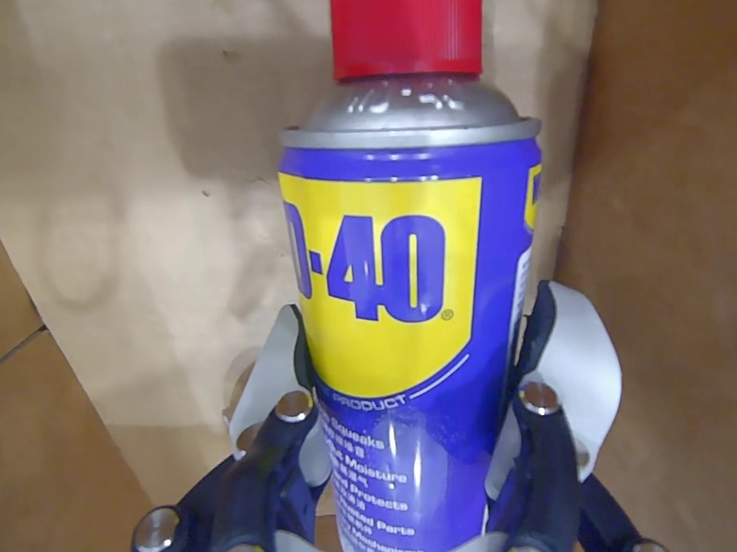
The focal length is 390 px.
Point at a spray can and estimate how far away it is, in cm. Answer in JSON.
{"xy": [410, 178], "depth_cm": 7.1}
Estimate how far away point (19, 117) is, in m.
0.12
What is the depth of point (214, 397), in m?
0.18
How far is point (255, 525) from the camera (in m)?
0.07
